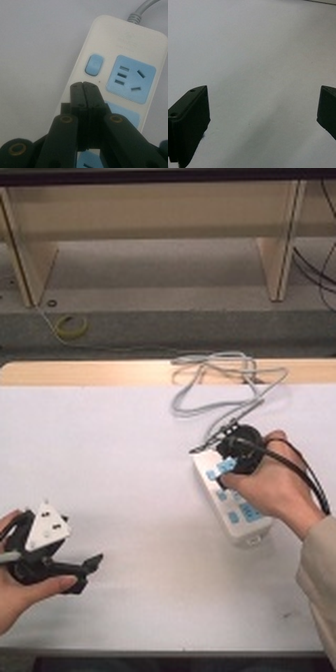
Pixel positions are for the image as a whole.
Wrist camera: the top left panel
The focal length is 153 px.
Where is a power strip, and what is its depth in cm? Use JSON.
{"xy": [116, 42], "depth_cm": 13.6}
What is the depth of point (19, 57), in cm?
17.0
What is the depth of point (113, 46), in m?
0.135
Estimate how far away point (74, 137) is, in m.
0.059
